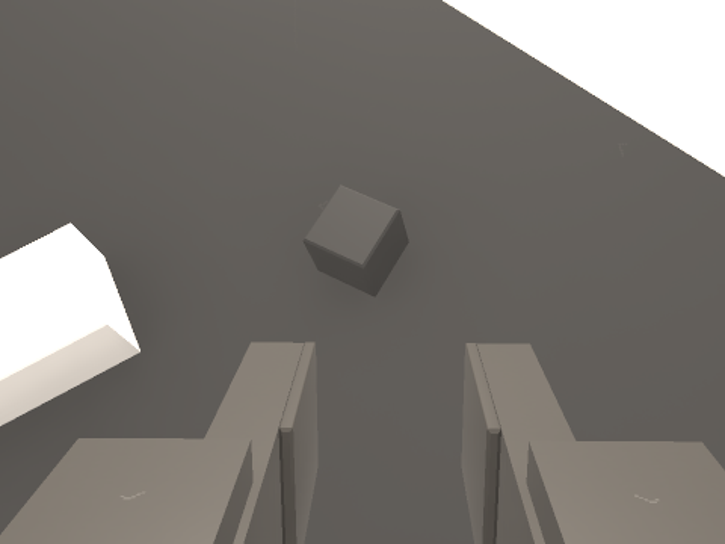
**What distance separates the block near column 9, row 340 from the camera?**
Approximately 24.3 centimeters.

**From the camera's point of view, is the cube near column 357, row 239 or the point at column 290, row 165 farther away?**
The point at column 290, row 165.

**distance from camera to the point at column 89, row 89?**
Approximately 31.5 centimeters.

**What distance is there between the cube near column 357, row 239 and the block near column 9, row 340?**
Approximately 10.7 centimeters.

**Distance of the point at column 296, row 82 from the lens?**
Approximately 29.8 centimeters.

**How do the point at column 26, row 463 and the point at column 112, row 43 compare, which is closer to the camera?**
The point at column 26, row 463.

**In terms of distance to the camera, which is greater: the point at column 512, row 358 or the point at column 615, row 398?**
The point at column 615, row 398.

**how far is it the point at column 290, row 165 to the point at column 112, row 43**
Approximately 10.1 centimeters.

